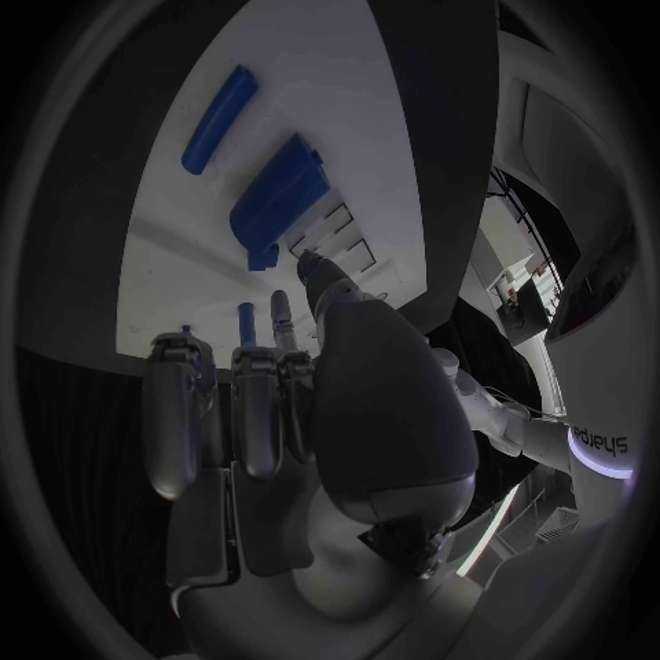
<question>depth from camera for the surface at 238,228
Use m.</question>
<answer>0.098 meters</answer>
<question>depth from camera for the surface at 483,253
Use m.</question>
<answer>1.121 meters</answer>
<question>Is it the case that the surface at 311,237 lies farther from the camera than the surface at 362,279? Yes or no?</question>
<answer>No</answer>
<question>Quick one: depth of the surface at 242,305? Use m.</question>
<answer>0.177 meters</answer>
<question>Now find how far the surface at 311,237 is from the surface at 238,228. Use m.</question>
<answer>0.063 meters</answer>
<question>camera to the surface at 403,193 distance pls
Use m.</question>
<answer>0.143 meters</answer>
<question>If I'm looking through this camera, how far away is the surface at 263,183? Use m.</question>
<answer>0.087 meters</answer>
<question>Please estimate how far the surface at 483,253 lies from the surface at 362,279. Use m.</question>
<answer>1.586 meters</answer>
